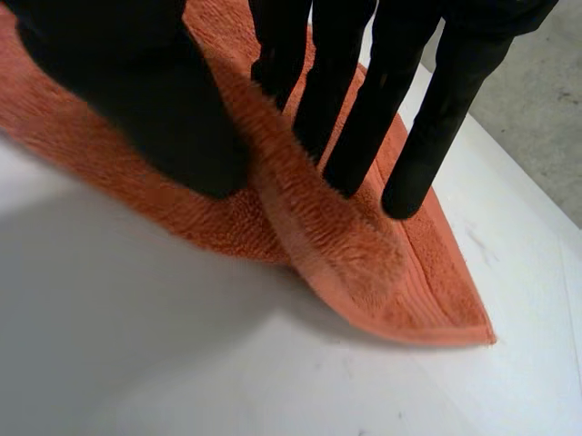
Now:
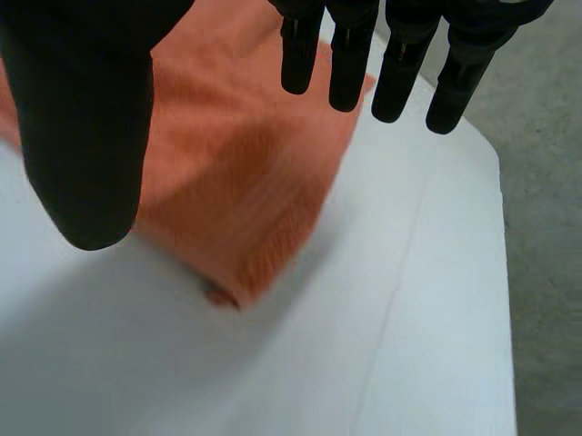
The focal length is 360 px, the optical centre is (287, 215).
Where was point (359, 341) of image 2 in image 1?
out of view
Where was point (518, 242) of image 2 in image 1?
out of view
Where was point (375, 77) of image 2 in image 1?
[484, 166]
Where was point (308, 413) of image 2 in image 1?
out of view
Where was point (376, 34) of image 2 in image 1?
[470, 114]
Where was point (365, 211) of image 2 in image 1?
[530, 364]
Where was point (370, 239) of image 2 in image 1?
[548, 413]
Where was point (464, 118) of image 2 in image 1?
[564, 214]
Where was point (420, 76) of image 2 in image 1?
[516, 163]
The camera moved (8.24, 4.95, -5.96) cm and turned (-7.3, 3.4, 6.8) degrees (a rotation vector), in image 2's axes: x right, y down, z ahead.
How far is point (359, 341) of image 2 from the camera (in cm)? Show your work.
In image 1: out of view, so can't triangulate
Depth ≈ 22.0 cm
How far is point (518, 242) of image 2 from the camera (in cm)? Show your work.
In image 1: out of view, so can't triangulate
Depth ≈ 73.5 cm
